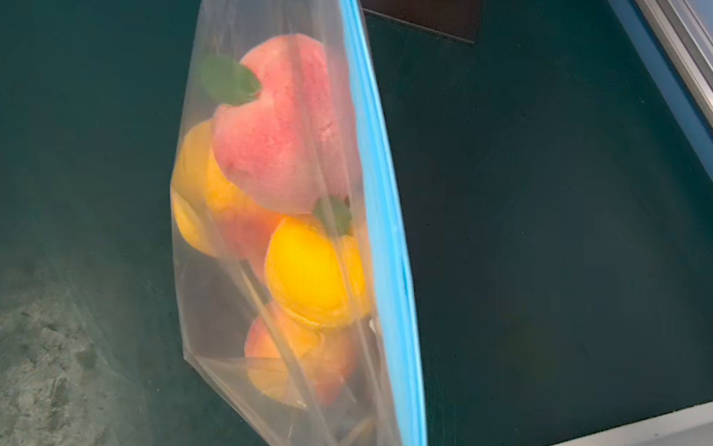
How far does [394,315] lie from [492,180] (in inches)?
15.37

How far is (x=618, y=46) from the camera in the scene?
56.2 cm

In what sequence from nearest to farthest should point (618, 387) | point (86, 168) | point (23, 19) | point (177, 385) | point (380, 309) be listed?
point (380, 309) → point (177, 385) → point (618, 387) → point (86, 168) → point (23, 19)

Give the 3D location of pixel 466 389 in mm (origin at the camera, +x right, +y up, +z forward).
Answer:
(88, -123, 369)

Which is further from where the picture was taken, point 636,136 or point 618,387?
point 636,136

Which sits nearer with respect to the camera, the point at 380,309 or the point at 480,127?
the point at 380,309

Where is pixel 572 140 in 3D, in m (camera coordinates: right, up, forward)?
(0.225, 0.079, 0.492)

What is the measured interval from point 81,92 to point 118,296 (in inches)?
7.31

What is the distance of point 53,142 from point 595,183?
49.1 centimetres

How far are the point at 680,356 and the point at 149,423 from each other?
1.422 ft

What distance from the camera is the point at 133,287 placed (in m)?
0.383

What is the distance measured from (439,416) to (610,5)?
0.516 metres

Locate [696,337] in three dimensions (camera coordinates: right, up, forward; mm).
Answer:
(308, -97, 408)

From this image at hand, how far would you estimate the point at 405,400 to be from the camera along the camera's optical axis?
0.090 meters

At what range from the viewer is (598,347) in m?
0.395

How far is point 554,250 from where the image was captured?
43.2cm

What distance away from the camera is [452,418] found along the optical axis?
35.9 centimetres

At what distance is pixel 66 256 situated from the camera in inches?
15.30

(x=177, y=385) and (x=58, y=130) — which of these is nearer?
(x=177, y=385)

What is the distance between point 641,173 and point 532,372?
0.243 meters

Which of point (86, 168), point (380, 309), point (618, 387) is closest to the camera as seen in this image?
point (380, 309)

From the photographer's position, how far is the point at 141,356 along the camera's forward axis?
0.361m

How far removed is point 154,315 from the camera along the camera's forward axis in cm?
37.4
